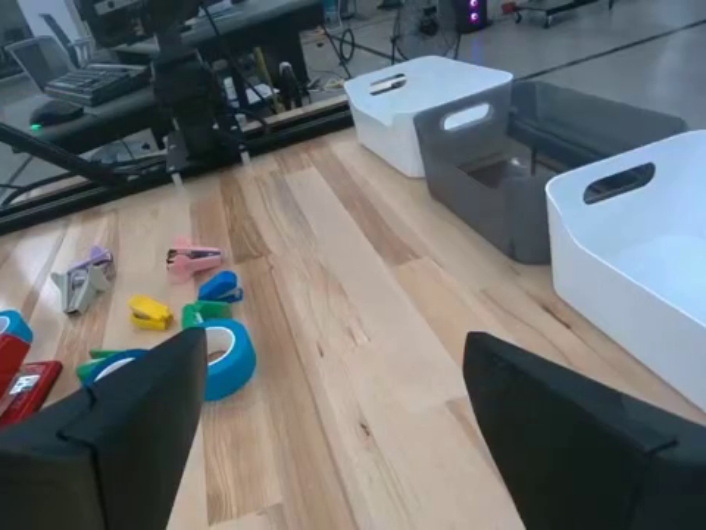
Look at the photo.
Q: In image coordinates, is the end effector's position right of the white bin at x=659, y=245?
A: no
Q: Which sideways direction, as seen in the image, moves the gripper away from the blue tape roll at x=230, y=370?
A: right
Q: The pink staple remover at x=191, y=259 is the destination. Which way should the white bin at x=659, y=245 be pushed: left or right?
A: left
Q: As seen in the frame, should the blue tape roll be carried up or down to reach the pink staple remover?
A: up
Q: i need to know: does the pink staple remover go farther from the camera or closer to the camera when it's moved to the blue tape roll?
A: closer
